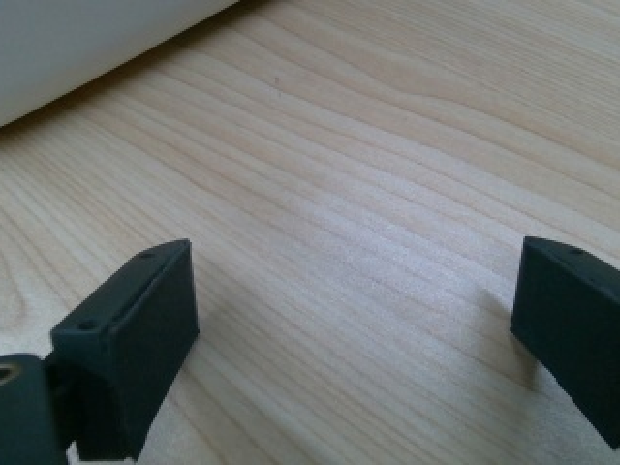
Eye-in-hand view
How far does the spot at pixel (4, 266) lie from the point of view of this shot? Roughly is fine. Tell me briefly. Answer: 0.11 m, roughly.
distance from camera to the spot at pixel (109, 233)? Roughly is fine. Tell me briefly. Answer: Roughly 0.12 m from the viewpoint.
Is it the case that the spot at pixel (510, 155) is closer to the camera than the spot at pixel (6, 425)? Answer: no
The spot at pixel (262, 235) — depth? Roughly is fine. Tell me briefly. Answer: Approximately 0.12 m.
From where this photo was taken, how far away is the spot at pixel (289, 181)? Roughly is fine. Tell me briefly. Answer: About 0.12 m from the camera.
